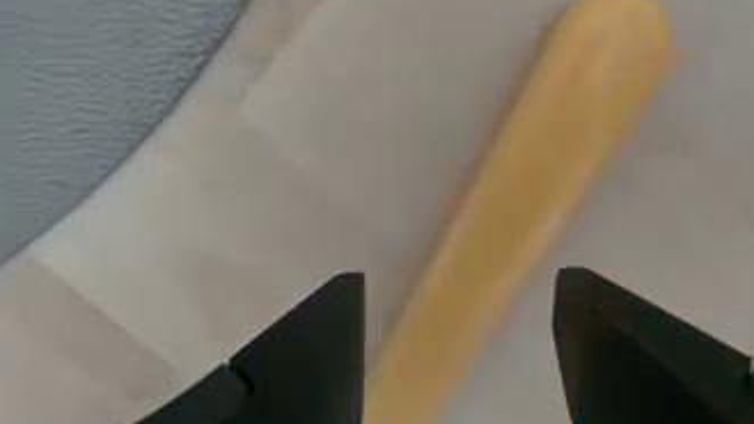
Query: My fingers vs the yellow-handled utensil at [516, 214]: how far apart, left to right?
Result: Maybe 12mm right.
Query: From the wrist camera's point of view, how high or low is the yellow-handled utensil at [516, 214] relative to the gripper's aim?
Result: Just 5mm up.
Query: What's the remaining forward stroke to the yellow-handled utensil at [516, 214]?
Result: The yellow-handled utensil at [516, 214] is 19mm ahead.
